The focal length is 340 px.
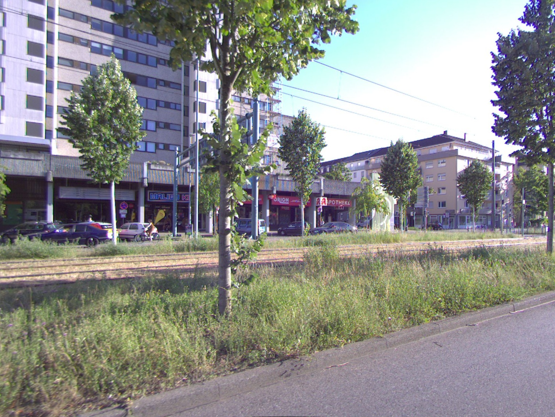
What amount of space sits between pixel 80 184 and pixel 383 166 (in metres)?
26.7

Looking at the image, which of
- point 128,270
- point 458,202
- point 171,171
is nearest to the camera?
point 128,270

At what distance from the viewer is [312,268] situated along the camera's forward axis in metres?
8.45

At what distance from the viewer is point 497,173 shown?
240ft

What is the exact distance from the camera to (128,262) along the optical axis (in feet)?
32.5

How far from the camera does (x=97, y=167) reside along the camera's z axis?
524 inches

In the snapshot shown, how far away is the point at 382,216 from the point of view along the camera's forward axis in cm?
5087

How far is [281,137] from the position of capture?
1972 centimetres

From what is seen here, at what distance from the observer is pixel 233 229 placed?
176 inches

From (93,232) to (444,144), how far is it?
68.9 metres

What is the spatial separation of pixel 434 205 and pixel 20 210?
68.2 metres

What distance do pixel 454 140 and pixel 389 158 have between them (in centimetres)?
5350

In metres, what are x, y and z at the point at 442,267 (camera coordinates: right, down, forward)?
(3.99, 1.36, 8.11)

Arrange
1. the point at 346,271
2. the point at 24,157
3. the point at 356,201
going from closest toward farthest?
the point at 346,271 < the point at 24,157 < the point at 356,201

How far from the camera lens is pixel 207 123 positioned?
4778 mm

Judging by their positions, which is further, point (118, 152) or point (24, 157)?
point (24, 157)

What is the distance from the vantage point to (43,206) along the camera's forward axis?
35.5 m

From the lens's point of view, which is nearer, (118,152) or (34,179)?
(118,152)

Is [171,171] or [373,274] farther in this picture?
[171,171]

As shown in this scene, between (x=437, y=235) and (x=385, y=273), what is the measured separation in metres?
18.9

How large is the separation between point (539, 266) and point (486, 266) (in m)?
1.06

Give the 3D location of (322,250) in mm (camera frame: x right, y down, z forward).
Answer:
(1167, 1042, 8772)

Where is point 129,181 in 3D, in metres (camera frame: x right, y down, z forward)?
(-16.34, -2.84, 38.39)
